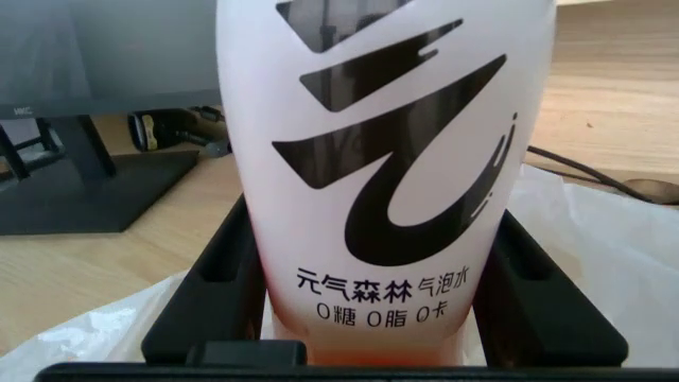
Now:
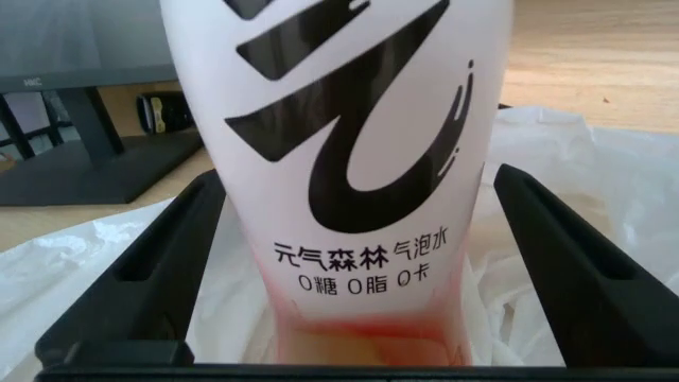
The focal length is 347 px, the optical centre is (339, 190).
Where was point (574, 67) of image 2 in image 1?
[558, 93]
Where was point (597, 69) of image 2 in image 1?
[581, 95]
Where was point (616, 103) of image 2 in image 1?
[599, 128]
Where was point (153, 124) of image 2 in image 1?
[145, 142]
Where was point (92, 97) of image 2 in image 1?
[84, 122]
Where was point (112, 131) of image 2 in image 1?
[105, 152]
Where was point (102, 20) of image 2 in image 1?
[91, 49]
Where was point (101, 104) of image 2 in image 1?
[92, 127]
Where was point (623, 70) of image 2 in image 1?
[605, 97]
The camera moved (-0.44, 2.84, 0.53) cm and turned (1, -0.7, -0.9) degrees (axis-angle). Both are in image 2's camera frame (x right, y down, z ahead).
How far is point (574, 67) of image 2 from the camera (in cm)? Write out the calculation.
Same point in image 1: (558, 93)
Lens distortion: small
With the camera's turn undone = (558, 93) rotated by (-1, 0.7, 0.9) degrees = (564, 102)
Disparity in y = 102 - 67 = 35 px
Pixels from centre = 102 - 190 = -88 px
Depth = (focal length × move down - pixels from centre × move ahead) / disparity = (347 × 2.84 - (-88) × 0.53) / 35 = (985.48 - (-46.64)) / 35 = 1032.12 / 35 = 29.5 cm
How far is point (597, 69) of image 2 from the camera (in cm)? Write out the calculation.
Same point in image 1: (581, 95)
Lens distortion: small
With the camera's turn undone = (581, 95) rotated by (-1, 0.7, 0.9) degrees = (588, 105)
Disparity in y = 105 - 69 = 36 px
Pixels from centre = 105 - 190 = -85 px
Depth = (focal length × move down - pixels from centre × move ahead) / disparity = (347 × 2.84 - (-85) × 0.53) / 36 = (985.48 - (-45.05)) / 36 = 1030.53 / 36 = 28.6 cm
